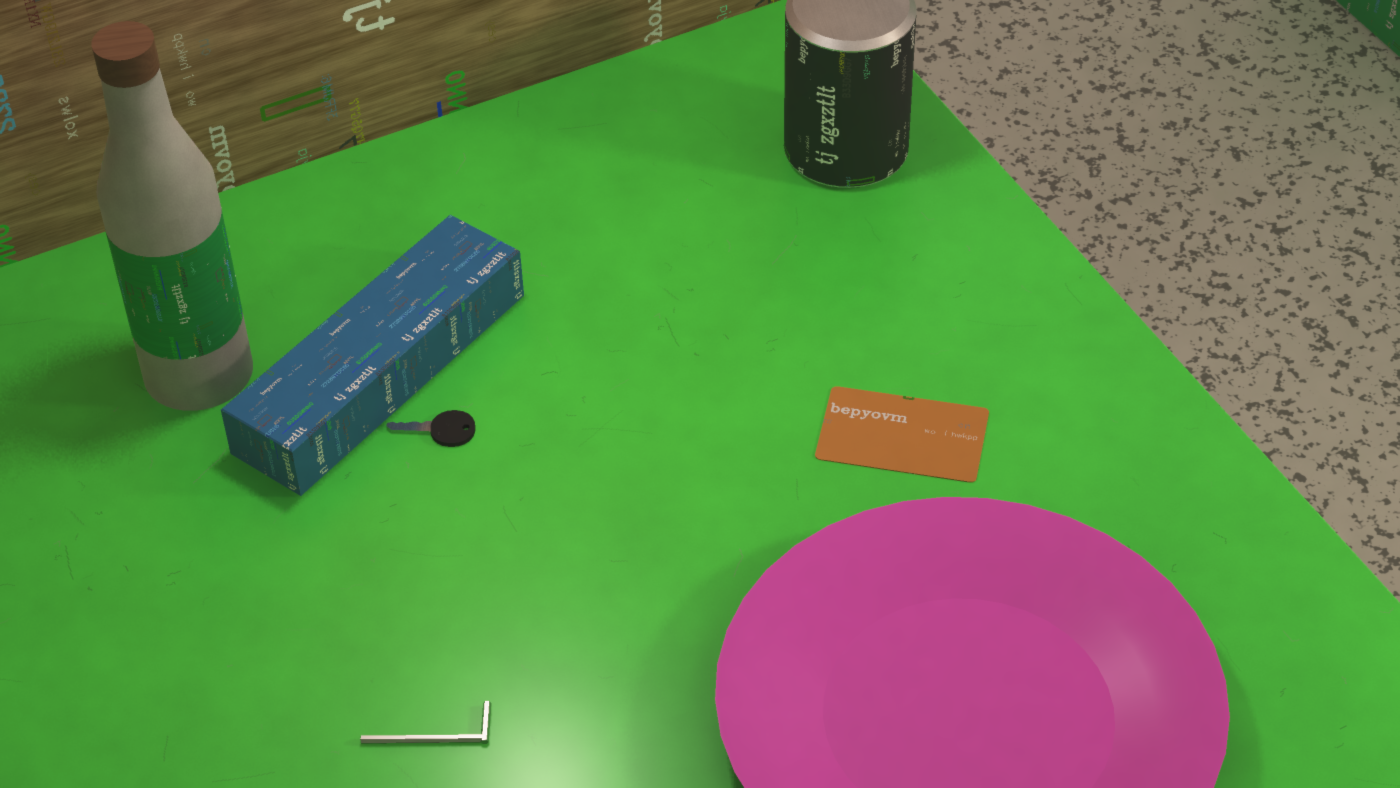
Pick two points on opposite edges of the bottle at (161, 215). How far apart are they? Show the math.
Physical size ≈ 5.9 cm
Endpoints: (105, 229), (219, 201)
Apparent size = √((219 − 105)² + (229 − 201)²) = 117 px
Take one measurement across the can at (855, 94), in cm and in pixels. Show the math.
Physical size ≈ 7.3 cm
Endpoints: (784, 94), (911, 94)
Apparent size = 911 − 784 = 127 px
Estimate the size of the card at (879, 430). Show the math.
Physical size ≈ 8.6 cm
Endpoints: (823, 422), (982, 445)
Apparent size = √((982 − 823)² + (445 − 422)²) = 161 px
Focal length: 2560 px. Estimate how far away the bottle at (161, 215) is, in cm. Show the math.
Depth = focal length × physical size / apparent size = 2560 × 5.9 / 117 = 129.1 cm
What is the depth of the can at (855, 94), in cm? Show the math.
Depth = focal length × physical size / apparent size = 2560 × 7.3 / 127 = 147.1 cm
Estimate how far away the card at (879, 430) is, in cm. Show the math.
Depth = focal length × physical size / apparent size = 2560 × 8.6 / 161 = 136.7 cm
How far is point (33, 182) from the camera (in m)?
1.436
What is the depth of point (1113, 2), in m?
2.845
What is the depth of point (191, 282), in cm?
132.0
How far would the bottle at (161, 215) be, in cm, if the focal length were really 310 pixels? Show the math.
Depth = focal length × physical size / apparent size = 310 × 5.9 / 117 = 15.6 cm
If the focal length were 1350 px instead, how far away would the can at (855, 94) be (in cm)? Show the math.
Depth = focal length × physical size / apparent size = 1350 × 7.3 / 127 = 77.6 cm
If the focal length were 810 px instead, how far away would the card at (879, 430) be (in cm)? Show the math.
Depth = focal length × physical size / apparent size = 810 × 8.6 / 161 = 43.3 cm
